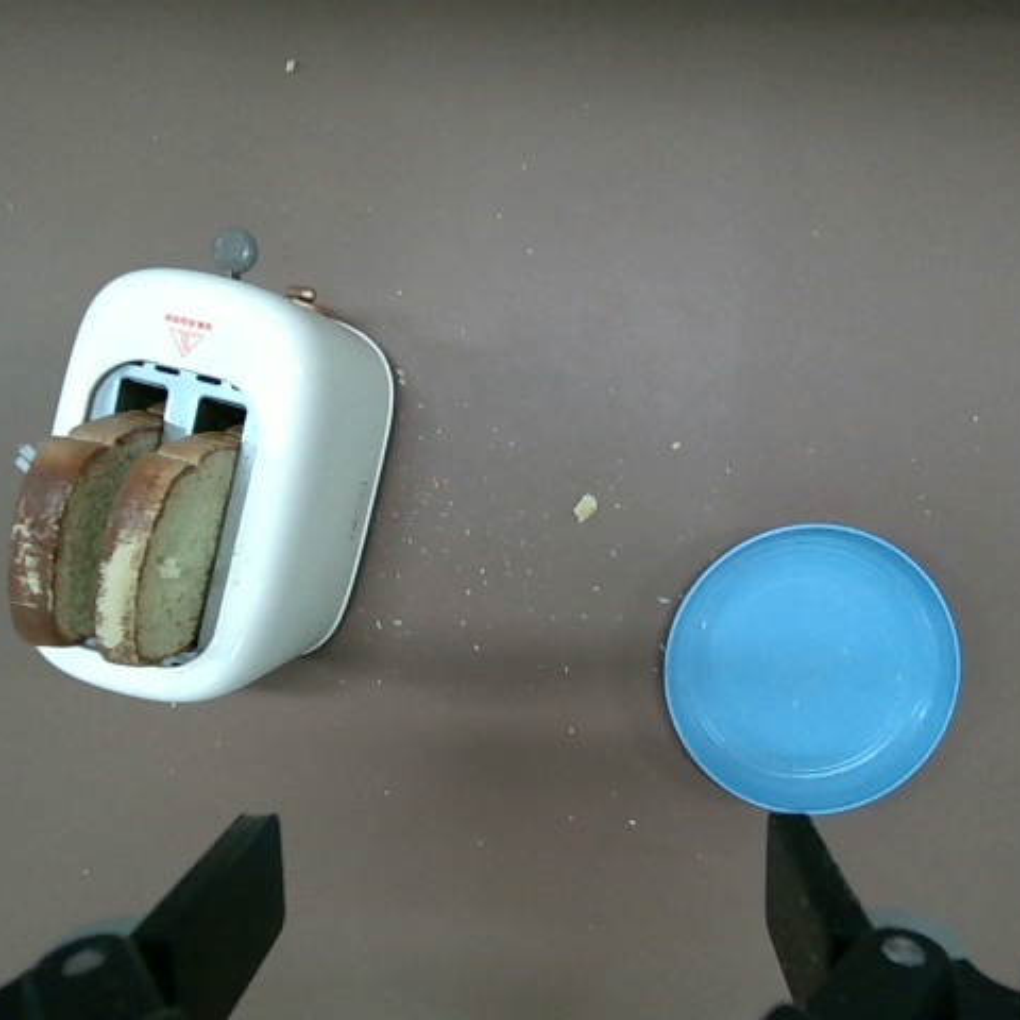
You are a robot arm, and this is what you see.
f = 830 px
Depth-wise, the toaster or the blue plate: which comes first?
toaster

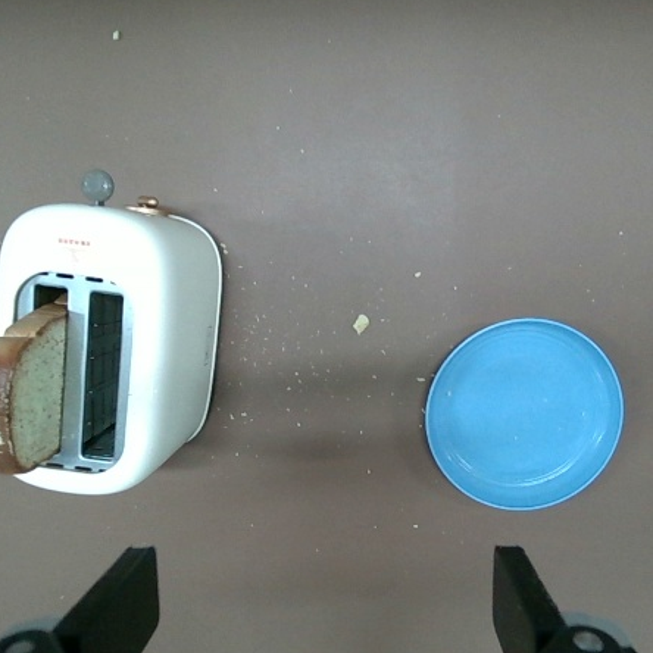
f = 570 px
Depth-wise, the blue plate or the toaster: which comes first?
toaster

